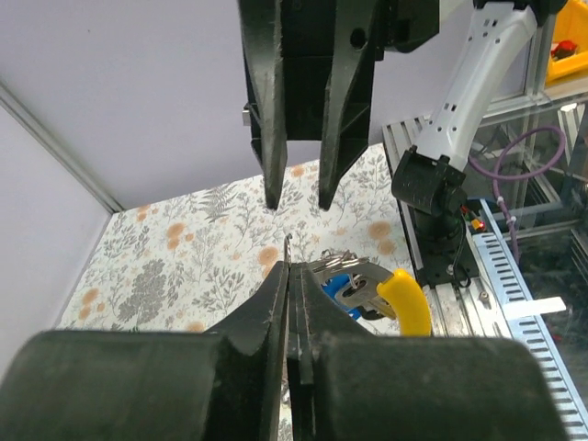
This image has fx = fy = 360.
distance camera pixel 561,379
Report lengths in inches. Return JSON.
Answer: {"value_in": 15.2}
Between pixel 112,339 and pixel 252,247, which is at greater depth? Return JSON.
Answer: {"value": "pixel 252,247"}
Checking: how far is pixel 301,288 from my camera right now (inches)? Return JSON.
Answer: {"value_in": 4.3}
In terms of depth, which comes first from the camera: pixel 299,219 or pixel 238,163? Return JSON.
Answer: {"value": "pixel 299,219"}
